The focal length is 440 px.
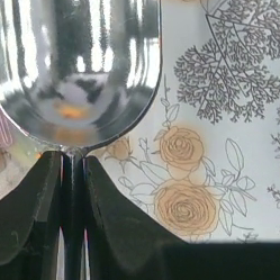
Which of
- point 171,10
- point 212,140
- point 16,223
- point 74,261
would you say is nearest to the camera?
point 16,223

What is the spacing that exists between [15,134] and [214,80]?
13.6cm

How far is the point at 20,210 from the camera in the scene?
0.091 meters

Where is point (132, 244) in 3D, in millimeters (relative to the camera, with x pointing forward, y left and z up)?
(76, 2, -17)

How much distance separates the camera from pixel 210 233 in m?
0.289

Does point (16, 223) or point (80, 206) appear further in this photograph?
point (80, 206)

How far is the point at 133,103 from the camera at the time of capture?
0.141 metres

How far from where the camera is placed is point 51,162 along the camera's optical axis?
0.128 meters

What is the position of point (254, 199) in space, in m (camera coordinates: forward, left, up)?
(0.273, -0.066, -0.034)

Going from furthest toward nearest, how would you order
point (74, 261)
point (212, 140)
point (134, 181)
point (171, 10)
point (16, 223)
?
point (134, 181) → point (212, 140) → point (171, 10) → point (74, 261) → point (16, 223)

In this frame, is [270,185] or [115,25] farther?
[270,185]

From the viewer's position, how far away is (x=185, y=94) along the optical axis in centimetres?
25.8

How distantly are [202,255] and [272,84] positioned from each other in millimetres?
222

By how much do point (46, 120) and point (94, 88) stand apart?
0.019 metres

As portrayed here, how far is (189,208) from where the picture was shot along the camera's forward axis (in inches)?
11.25

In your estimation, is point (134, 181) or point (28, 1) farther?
point (134, 181)

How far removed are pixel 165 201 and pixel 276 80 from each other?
10.0cm

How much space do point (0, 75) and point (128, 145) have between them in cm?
14.6

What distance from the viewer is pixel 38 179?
11.3 centimetres

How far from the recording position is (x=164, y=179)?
282 millimetres

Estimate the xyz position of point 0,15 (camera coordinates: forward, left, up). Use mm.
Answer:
(137, 45, 41)

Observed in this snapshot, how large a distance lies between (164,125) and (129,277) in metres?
0.223

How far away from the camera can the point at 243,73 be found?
0.804 ft
